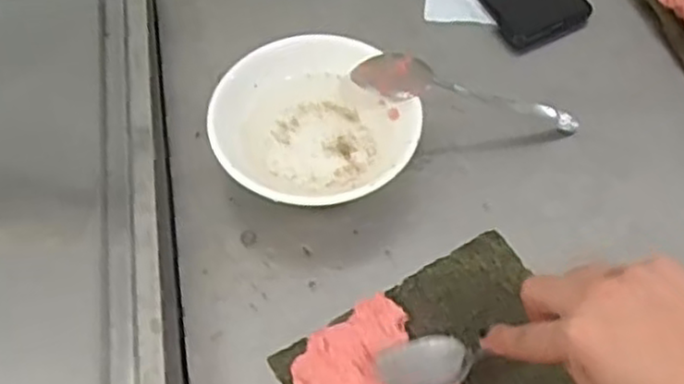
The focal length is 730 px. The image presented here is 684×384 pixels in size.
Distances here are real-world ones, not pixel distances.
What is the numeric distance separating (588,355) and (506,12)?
1.181ft

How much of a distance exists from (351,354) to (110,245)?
0.189 m

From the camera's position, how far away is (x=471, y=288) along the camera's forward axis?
1.588 ft

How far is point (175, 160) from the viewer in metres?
0.545

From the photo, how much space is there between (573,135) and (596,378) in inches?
10.51

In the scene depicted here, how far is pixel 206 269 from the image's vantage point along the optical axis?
0.499m

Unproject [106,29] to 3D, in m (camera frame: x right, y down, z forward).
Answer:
(-0.197, -0.136, 0.613)

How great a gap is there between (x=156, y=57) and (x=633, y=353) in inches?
17.14

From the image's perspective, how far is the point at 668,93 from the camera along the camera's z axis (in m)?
0.571

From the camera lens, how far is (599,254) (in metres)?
0.503

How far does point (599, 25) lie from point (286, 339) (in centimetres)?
36.8

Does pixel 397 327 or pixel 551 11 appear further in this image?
pixel 551 11

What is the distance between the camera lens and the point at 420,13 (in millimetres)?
620

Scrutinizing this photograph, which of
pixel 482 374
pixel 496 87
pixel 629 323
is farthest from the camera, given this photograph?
pixel 496 87

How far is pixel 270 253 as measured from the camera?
19.88 inches

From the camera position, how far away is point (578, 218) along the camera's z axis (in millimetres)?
519

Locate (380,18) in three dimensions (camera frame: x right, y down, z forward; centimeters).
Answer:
(3.3, -14.7, 62.2)

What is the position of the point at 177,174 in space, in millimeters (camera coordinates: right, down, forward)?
(-121, -13, 539)

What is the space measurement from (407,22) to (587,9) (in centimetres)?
15.0

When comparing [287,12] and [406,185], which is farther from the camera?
[287,12]

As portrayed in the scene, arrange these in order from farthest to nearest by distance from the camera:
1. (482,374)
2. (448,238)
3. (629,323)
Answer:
(448,238) > (482,374) > (629,323)

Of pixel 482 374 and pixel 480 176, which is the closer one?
pixel 482 374

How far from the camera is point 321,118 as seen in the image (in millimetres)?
550
